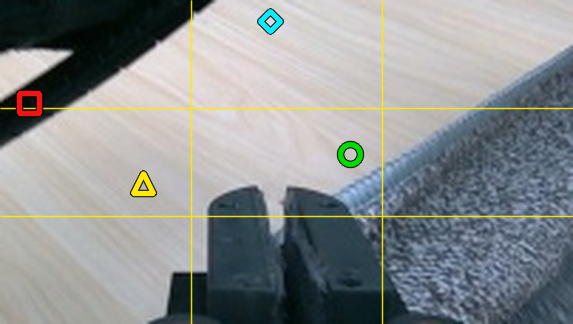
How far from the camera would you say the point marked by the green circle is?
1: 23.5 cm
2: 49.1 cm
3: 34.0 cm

3

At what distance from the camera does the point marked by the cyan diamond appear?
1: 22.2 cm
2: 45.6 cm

2

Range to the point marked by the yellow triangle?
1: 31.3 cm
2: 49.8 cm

1

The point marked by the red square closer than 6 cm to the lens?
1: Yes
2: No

2

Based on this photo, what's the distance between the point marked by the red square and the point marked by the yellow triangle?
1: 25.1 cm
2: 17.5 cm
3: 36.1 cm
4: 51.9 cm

2

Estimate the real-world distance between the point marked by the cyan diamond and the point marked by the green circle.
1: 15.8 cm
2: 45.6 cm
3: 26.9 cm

1

